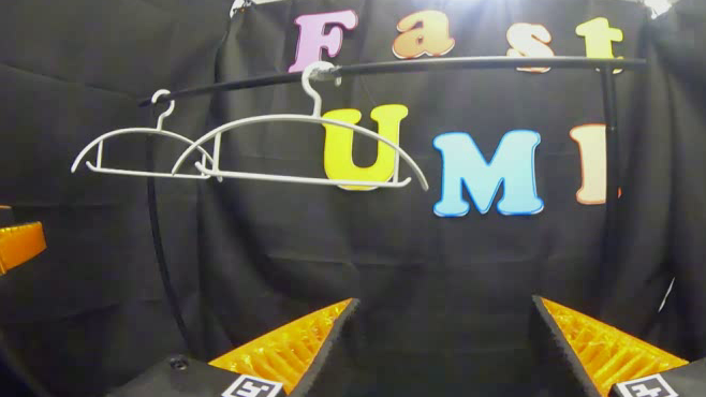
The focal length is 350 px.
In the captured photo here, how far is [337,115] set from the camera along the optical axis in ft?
3.758

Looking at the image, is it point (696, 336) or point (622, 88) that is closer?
point (696, 336)

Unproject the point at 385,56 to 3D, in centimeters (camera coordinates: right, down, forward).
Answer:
(9.4, -56.4, 111.1)

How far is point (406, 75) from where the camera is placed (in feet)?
3.556

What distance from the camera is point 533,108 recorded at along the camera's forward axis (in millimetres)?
939

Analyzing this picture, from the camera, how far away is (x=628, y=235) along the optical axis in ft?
2.655

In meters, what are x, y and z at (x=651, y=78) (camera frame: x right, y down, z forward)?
(0.990, -0.449, 0.762)

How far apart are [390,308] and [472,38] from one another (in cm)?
106.8

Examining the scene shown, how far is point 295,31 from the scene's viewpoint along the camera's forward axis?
1.243 meters

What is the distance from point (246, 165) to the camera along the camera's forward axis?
3.947 ft

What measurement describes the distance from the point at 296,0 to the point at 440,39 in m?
0.695

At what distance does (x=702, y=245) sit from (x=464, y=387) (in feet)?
2.865

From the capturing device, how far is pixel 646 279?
2.440 feet

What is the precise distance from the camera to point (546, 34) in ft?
3.092

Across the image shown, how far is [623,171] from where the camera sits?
845mm

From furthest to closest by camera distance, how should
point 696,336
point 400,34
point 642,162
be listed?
1. point 400,34
2. point 642,162
3. point 696,336

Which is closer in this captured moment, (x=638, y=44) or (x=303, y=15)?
(x=638, y=44)

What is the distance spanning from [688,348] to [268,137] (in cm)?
153.6

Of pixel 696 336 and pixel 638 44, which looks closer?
pixel 696 336

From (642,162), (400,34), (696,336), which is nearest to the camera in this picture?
(696,336)

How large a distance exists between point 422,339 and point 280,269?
514 mm

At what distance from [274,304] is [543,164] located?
1.021m

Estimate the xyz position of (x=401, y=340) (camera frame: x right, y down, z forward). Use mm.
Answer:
(123, 507, 988)
